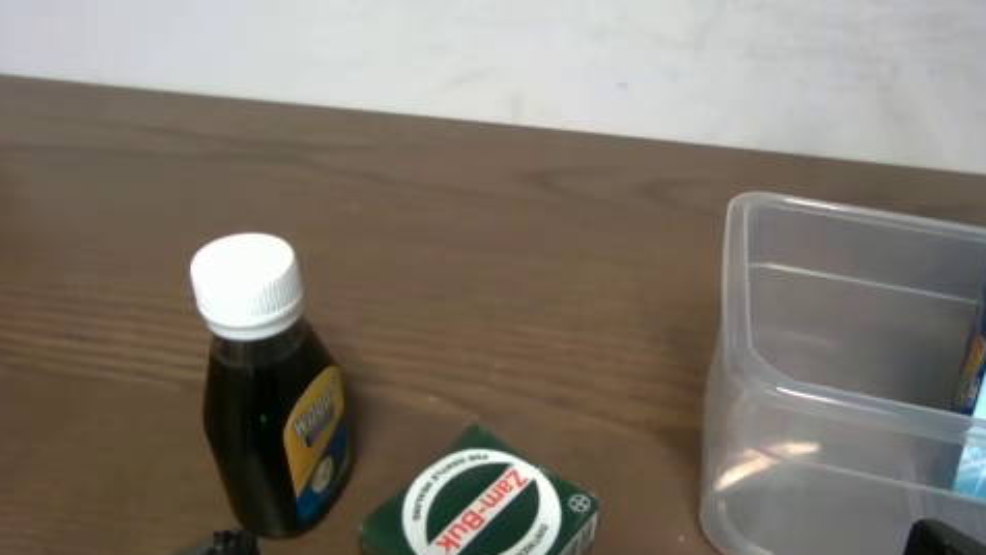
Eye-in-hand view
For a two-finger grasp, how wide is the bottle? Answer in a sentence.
That'd be about 0.044 m.
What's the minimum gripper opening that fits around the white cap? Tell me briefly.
Around 0.029 m across.
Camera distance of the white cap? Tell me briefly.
Estimated at 0.201 m.
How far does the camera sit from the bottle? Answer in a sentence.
The bottle sits about 0.215 m away.
